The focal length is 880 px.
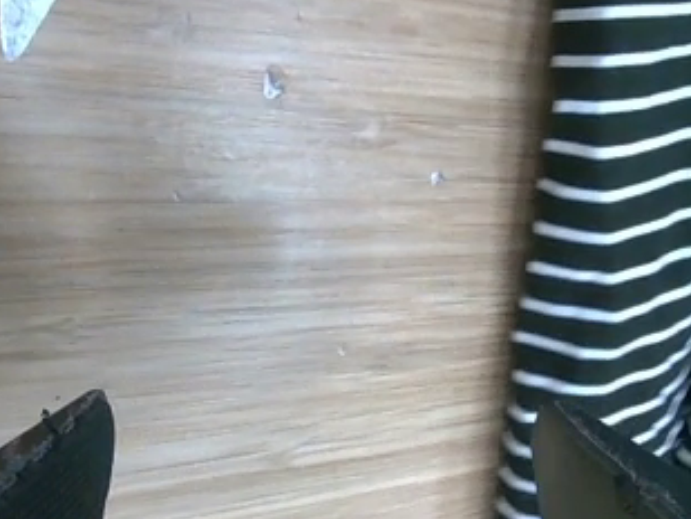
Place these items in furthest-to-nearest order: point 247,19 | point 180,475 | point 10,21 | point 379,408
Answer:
point 379,408, point 180,475, point 247,19, point 10,21

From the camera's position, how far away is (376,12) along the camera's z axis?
0.175 metres

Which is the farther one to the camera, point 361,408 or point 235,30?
point 361,408

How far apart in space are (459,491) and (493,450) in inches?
0.55

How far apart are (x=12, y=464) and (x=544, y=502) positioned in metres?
0.081

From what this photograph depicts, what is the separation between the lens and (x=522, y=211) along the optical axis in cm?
21.1

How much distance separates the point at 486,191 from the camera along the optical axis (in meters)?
0.204

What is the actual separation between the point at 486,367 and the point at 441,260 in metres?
0.035

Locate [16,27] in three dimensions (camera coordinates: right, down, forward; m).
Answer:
(-0.053, -0.037, 0.143)

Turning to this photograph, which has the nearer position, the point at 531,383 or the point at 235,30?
the point at 235,30

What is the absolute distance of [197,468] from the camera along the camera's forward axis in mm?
185

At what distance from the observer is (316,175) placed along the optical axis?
17.9 centimetres

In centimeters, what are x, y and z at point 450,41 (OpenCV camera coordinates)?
(2.2, -4.6, 18.7)

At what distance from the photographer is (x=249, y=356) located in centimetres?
18.3

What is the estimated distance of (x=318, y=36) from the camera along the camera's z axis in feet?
0.561

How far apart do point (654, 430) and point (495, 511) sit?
0.158ft

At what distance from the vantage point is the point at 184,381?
6.98 inches

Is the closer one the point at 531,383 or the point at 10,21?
the point at 10,21

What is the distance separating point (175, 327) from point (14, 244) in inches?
1.39

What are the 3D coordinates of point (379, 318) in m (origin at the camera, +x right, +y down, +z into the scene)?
(0.008, 0.014, 0.198)

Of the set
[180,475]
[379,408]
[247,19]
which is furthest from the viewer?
[379,408]

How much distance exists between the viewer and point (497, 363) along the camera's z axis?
222 mm

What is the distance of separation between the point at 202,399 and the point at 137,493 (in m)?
0.024
